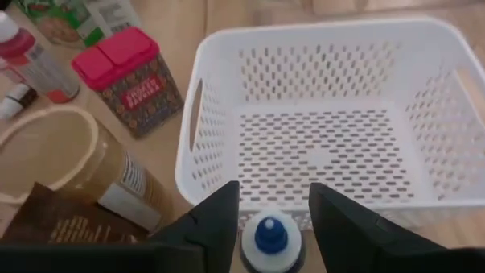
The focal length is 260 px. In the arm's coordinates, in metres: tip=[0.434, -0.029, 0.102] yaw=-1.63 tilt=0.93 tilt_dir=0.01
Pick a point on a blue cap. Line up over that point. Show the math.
Blue cap: at (273, 241)
Going straight down, the gripper lands at: (280, 207)
Offset right in the picture ≈ -0.004 m
Offset up in the picture ≈ -0.017 m
Picture right, in the arm's axes = (cos(yaw), sin(yaw)) = (cos(-1.63), sin(-1.63)) = (-0.059, -0.998)
Picture up, in the arm's axes = (-sin(yaw), cos(yaw)) = (0.998, -0.059)
Move = offset right · picture right + offset up · picture up = -0.004 · (-0.059, -0.998) + (-0.017) · (0.998, -0.059) = (-0.017, 0.005) m
Goal = tip + move = (0.434, -0.029) + (-0.017, 0.005) = (0.417, -0.024) m
Distance to move = √((-0.017)² + 0.005²) = 0.018 m
Already lined up (within 0.02 m)? 0.018 < 0.02, so yes
